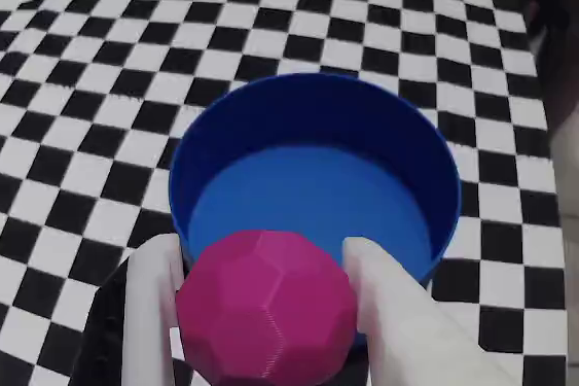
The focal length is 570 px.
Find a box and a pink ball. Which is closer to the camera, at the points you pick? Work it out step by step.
Box: pixel (317, 164), depth ≈ 24.5 cm
Pink ball: pixel (266, 317), depth ≈ 9.4 cm
Comparison: 9.4 < 24.5
Closer: pink ball
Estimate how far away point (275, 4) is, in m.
0.319
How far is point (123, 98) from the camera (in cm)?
26.9
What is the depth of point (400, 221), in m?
0.229
